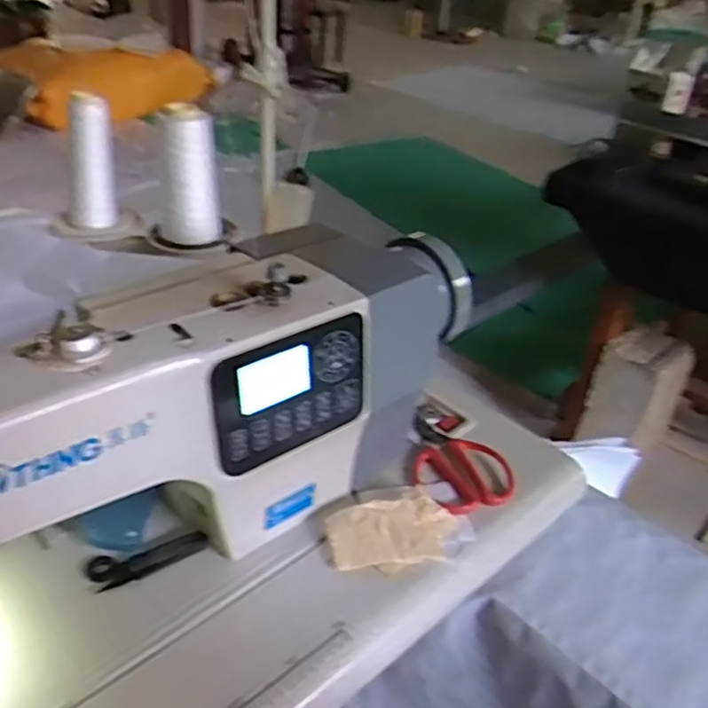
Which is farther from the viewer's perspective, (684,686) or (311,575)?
(684,686)

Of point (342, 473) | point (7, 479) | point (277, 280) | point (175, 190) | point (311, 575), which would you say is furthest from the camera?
point (175, 190)

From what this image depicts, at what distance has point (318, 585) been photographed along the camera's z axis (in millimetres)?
612

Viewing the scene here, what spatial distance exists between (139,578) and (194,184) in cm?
50.8

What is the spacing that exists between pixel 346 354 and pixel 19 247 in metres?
1.033

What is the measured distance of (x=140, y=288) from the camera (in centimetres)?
58.4

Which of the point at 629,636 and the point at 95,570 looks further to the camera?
the point at 629,636

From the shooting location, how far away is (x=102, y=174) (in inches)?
37.02

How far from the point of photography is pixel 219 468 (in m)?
0.546

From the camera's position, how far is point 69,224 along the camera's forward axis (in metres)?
0.966

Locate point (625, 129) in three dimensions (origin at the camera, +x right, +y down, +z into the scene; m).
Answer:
(0.615, -0.507, 1.597)

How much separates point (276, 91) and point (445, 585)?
1.974 ft

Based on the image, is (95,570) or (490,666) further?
(490,666)

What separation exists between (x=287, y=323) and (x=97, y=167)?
0.526 meters

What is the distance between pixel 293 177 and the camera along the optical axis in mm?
925

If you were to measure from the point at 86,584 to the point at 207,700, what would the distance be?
0.154 m

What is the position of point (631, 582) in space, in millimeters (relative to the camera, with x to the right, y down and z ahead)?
(346, 285, 880)

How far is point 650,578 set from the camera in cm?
88.2

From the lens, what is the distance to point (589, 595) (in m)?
0.855

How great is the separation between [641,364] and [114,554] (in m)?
1.276

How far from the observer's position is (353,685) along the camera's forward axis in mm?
554

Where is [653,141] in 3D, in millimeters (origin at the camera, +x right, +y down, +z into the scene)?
(656, -465, 1546)

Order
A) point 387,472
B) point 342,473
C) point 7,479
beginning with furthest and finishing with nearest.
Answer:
1. point 387,472
2. point 342,473
3. point 7,479
